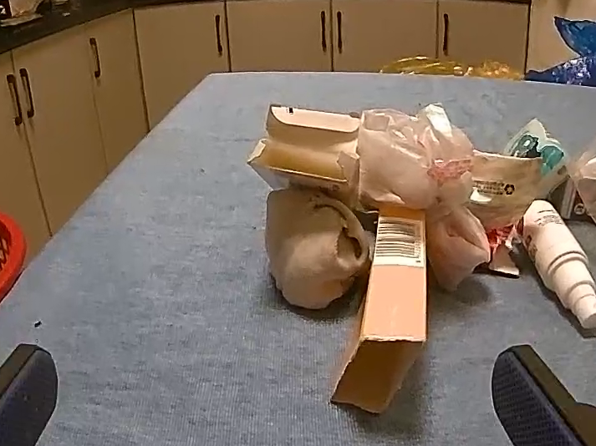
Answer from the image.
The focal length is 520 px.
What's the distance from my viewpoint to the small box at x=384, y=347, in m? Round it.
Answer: ~0.18m
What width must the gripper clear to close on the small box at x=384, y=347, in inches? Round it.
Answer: ~1in
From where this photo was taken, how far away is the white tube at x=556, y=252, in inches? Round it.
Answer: ~10in
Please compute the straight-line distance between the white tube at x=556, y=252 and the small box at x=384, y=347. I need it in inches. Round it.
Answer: ~5in
